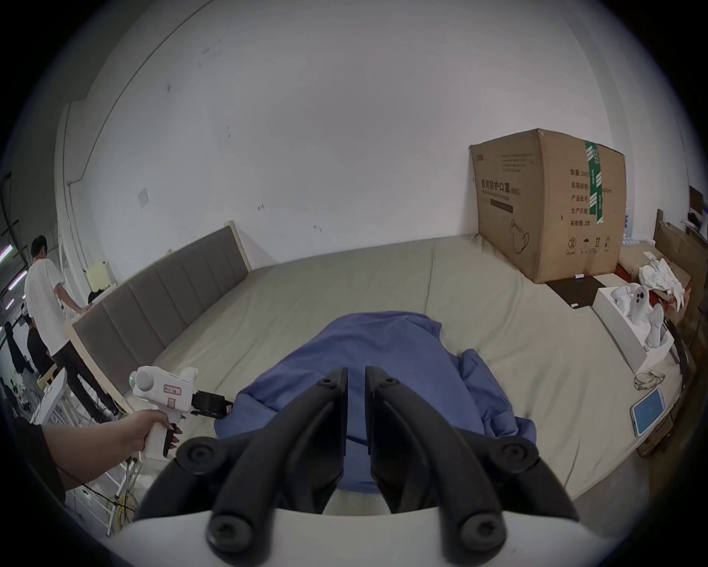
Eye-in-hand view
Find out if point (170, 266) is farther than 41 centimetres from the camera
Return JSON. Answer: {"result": true}
